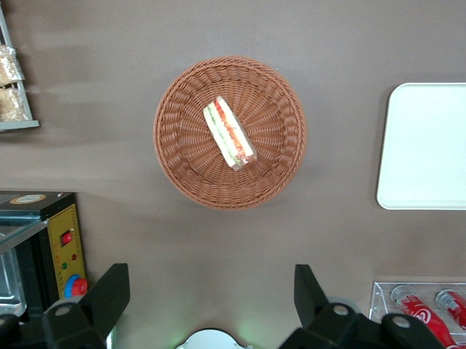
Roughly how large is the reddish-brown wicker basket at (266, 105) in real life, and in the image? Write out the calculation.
Actual size ≈ 29.0 cm
Opposite edges: (176, 79), (284, 187)
Size in pixels = √((284 − 176)² + (187 − 79)²) = 153 px
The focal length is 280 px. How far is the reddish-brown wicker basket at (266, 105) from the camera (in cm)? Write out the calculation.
Distance = focal length × actual size / size in pixels = 280 × 29.0 / 153 = 53.1 cm
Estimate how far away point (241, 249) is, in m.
0.66
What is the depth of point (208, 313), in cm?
70.8
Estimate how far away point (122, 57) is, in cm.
56.2
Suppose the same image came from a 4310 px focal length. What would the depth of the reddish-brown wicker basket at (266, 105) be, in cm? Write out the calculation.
Distance = focal length × actual size / size in pixels = 4310 × 29.0 / 153 = 816.9 cm
